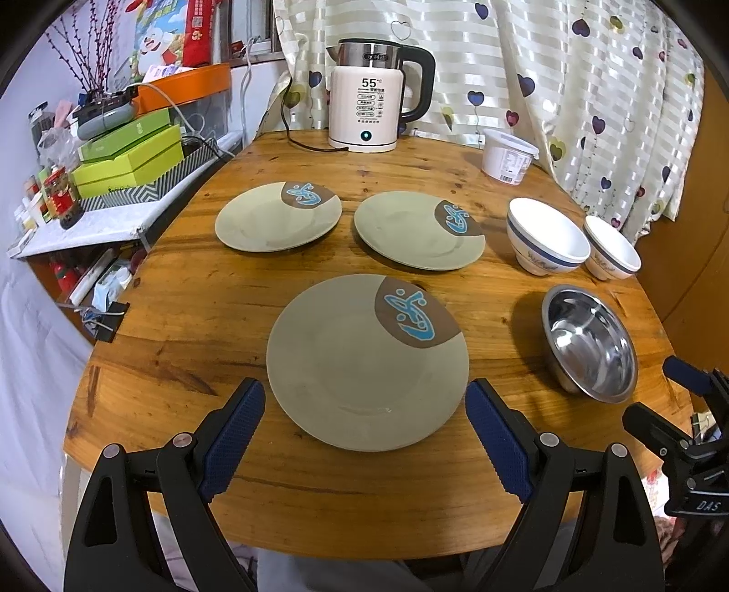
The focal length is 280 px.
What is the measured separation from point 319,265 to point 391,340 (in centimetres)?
10.8

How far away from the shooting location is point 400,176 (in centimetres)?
42.3

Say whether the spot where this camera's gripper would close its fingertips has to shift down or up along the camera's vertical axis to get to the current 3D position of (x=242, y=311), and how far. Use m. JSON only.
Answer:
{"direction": "up", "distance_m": 0.029}

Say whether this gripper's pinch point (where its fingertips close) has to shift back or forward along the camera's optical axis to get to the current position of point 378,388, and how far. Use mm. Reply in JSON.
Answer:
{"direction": "forward", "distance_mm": 61}

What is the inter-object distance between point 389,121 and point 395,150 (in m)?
0.071

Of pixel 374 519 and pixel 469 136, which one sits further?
pixel 469 136

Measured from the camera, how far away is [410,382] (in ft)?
0.641

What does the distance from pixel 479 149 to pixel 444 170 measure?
10.50 inches

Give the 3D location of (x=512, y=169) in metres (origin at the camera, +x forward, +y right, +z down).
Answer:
(0.432, 0.287, -0.258)

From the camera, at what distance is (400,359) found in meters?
0.208

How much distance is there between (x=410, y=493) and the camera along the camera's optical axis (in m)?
0.148

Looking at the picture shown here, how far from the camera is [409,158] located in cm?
49.0

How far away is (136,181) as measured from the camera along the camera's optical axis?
33.5 centimetres

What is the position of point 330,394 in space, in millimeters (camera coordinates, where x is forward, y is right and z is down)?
(185, -22, 61)

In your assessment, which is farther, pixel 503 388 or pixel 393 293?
pixel 393 293

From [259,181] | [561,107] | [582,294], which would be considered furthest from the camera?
[561,107]

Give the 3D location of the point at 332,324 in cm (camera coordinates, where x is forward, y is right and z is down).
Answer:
(22.3, -2.4, 1.5)

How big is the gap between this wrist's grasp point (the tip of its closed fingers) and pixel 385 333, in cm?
9.4

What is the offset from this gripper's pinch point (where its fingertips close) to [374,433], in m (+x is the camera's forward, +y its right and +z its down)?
(0.034, 0.008, 0.047)

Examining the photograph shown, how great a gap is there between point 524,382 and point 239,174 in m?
0.499

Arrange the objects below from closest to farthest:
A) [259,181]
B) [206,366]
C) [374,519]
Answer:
[374,519] < [206,366] < [259,181]

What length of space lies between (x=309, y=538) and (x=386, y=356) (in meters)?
0.143

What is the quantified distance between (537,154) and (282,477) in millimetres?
616

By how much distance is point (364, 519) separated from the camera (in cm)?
13.6

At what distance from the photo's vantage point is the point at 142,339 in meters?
0.202

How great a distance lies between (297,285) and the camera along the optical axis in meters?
0.255

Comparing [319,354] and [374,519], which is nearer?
[374,519]
